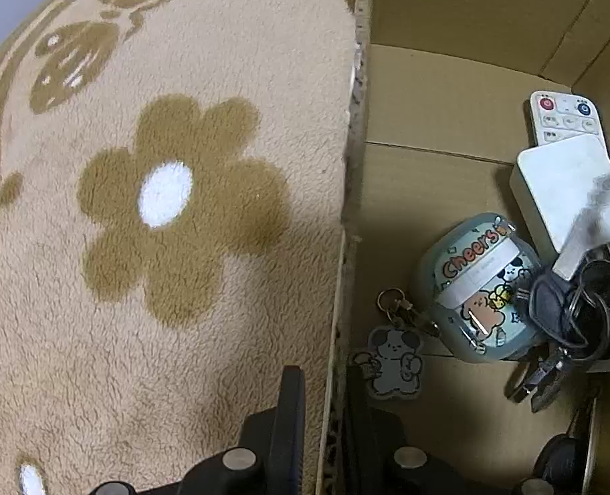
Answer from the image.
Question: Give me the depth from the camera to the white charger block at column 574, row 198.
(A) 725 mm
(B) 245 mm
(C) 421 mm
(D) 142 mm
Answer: (D)

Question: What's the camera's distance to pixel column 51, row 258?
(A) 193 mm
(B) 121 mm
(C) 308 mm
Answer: (A)

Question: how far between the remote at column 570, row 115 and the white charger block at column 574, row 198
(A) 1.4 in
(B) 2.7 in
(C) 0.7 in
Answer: (B)

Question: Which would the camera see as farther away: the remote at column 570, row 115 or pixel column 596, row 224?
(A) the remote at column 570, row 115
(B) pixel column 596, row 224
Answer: (A)

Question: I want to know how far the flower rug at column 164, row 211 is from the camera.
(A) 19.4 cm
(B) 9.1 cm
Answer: (A)

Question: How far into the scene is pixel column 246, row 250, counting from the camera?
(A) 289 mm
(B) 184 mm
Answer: (B)

